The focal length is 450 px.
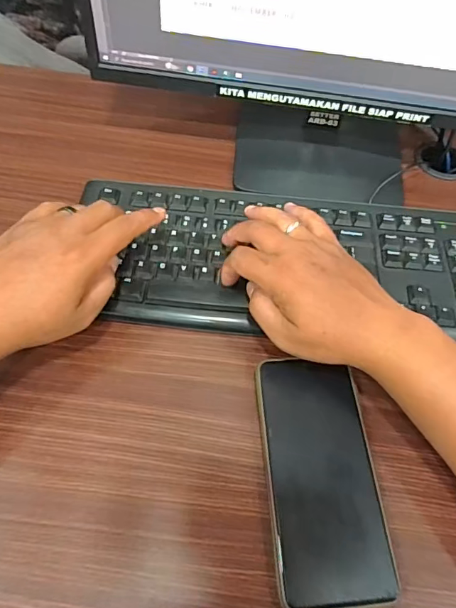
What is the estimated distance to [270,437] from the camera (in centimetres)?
34.6

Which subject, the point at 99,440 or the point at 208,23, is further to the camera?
the point at 208,23

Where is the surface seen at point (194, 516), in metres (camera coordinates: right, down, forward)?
(-0.023, 0.144, 0.328)

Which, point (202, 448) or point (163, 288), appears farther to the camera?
point (163, 288)

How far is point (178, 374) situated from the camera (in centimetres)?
37.8

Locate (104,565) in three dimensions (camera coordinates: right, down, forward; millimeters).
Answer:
(-79, 167, 312)

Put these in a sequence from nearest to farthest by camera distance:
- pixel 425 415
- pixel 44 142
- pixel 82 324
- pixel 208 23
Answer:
pixel 425 415 → pixel 82 324 → pixel 208 23 → pixel 44 142

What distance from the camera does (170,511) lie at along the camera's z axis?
1.075 ft

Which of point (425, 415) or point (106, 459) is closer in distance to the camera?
point (425, 415)

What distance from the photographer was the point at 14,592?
0.30 m

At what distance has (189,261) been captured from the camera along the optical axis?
0.41m

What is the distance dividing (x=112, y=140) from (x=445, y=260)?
0.38 metres

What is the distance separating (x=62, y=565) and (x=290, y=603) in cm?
14.8

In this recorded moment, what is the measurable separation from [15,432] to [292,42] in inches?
15.86

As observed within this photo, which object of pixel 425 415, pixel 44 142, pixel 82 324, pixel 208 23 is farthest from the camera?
pixel 44 142

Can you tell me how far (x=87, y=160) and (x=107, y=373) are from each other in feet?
0.84

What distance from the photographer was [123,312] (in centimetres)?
39.4

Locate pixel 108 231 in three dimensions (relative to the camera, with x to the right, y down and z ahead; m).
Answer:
(-0.089, -0.055, 0.335)

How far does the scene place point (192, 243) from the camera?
0.42 meters

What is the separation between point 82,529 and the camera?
0.32 m

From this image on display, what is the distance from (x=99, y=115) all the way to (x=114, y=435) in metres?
0.37

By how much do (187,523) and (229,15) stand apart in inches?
16.14

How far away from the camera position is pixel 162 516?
1.071ft
